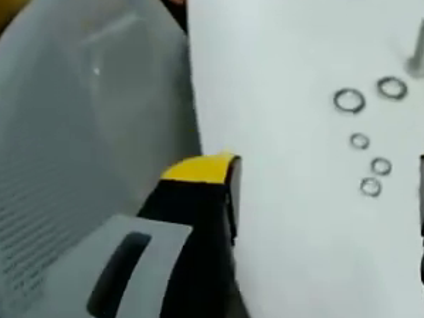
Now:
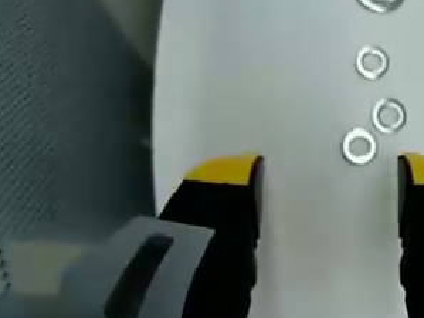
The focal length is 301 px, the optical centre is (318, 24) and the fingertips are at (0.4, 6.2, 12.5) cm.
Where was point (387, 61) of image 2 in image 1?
[367, 139]
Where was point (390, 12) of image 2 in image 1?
[358, 113]
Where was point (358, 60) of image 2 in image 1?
[349, 142]
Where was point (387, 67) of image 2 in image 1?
[369, 142]
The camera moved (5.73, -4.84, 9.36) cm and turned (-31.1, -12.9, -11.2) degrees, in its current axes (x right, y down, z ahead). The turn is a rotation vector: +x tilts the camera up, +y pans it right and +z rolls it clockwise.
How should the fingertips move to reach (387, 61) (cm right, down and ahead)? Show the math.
In image 1: (367, 139)
Lens distortion: too large to triangulate
Estimated depth ≈ 16.9 cm
Right of the camera = (x - centre x) × depth / focal length = (387 - 318) × 16.9 / 301 = 3.9 cm
Down from the camera = (y - centre y) × depth / focal length = (61 - 24) × 16.9 / 301 = 2.1 cm
From the fingertips = (right, down, depth) - fingertips = (3.9, 2.1, 16.9) - (0.4, 6.2, 12.5) = (3.5, -4.1, 4.4) cm
Between the fingers? no
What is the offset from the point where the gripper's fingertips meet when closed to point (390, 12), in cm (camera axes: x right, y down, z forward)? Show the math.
In image 1: (358, 113)
Lens distortion: too large to triangulate
Estimated depth ≈ 18.3 cm
Right of the camera = (x - centre x) × depth / focal length = (390 - 318) × 18.3 / 301 = 4.4 cm
Down from the camera = (y - centre y) × depth / focal length = (12 - 24) × 18.3 / 301 = -0.7 cm
From the fingertips = (right, down, depth) - fingertips = (4.4, -0.7, 18.3) - (0.4, 6.2, 12.5) = (4.0, -6.9, 5.8) cm
Between the fingers? no
